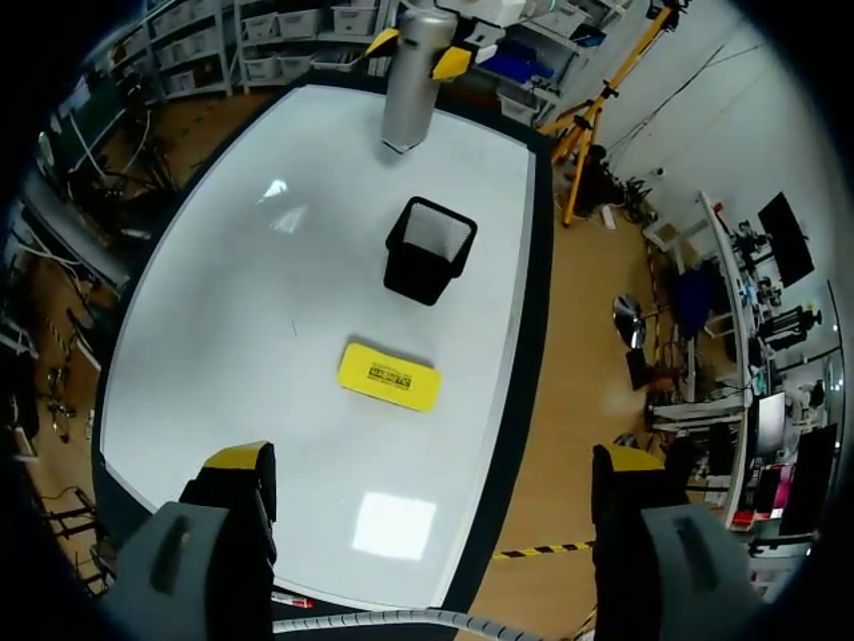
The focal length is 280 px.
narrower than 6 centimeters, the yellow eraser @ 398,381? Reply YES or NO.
YES
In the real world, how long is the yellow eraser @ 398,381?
10.8 centimeters
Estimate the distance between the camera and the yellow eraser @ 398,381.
29.6 centimeters
